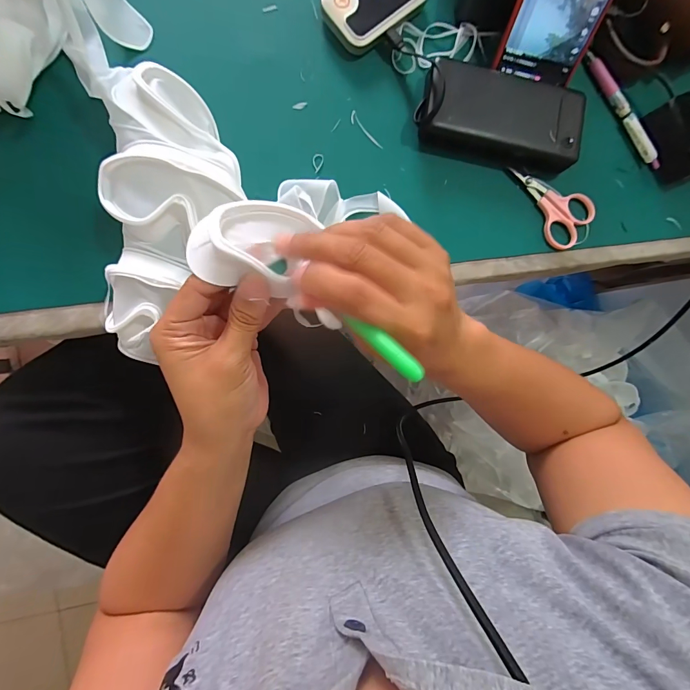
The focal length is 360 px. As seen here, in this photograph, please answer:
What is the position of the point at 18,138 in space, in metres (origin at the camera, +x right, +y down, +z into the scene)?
(-0.270, -0.170, 0.301)

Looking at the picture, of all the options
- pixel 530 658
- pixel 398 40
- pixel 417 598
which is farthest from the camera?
pixel 398 40

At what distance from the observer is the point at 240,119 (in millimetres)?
323

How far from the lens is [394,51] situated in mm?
346

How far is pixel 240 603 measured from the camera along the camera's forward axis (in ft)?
0.792

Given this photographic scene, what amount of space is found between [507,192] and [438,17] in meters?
0.181

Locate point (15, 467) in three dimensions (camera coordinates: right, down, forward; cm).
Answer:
(-30.3, 11.2, 33.5)

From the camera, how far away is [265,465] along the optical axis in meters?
0.500

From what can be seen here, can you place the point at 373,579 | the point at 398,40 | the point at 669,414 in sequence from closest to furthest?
the point at 373,579 < the point at 398,40 < the point at 669,414

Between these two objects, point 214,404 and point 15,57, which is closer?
point 214,404

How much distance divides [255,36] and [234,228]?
24.8 centimetres

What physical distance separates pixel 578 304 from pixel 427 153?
0.815m

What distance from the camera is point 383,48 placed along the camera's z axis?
346 millimetres

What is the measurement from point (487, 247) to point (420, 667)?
334 millimetres

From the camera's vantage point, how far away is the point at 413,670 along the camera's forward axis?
0.514 ft

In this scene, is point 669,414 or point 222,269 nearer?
point 222,269

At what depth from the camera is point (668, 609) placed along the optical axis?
0.174m

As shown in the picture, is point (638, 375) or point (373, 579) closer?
point (373, 579)

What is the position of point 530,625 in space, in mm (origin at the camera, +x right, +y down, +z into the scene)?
(95, 143, 186)

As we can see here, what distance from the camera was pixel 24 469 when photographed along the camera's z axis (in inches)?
13.30

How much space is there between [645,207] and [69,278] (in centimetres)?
58.4

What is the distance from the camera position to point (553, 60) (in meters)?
0.344

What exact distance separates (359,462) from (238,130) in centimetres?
37.5
